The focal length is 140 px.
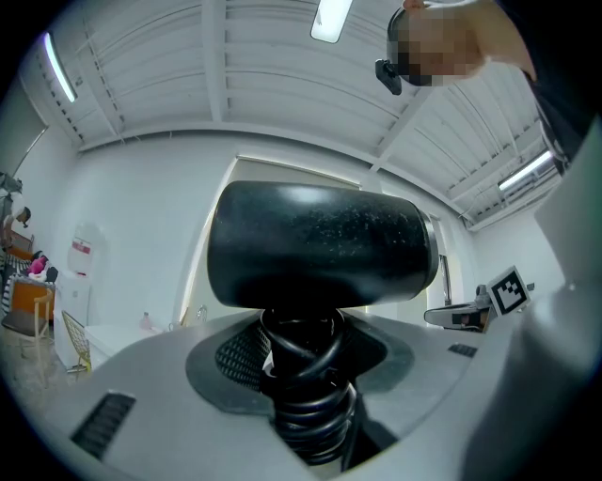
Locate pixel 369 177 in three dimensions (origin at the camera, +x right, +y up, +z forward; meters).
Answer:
(0.904, 0.847, 1.701)

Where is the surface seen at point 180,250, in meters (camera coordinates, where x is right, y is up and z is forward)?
(-0.939, -0.078, 0.904)

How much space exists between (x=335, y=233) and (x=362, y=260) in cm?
2.1

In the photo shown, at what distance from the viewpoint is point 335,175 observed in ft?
5.719

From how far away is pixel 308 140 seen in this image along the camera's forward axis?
1.445 metres

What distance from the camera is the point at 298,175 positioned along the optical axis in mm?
1650

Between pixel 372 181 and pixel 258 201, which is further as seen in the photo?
pixel 372 181

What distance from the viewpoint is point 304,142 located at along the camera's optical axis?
1.628 m

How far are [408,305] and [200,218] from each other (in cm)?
238.8

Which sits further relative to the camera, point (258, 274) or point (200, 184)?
point (200, 184)

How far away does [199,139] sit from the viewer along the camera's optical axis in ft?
4.261

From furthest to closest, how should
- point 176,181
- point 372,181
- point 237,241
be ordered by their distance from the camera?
point 372,181 → point 176,181 → point 237,241

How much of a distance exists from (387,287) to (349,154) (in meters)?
1.928

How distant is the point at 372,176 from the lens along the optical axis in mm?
1727

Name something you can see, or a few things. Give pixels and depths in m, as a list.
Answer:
- barrel (320, 245): 0.071 m

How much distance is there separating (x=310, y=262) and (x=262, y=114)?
1968 mm

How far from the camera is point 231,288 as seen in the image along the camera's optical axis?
0.247ft

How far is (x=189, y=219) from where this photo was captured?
997mm
